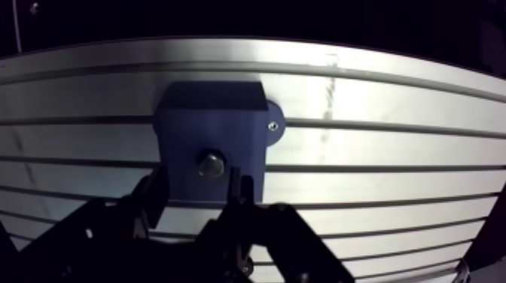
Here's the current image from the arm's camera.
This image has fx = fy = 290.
Tell me the distance between the camera and the bolt at (211,165). (Unit: centimetres) Format: JSON
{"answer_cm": 18.9}
Do you know how wide the bolt at (211,165) is in centimetres? Format: JSON
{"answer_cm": 1.7}
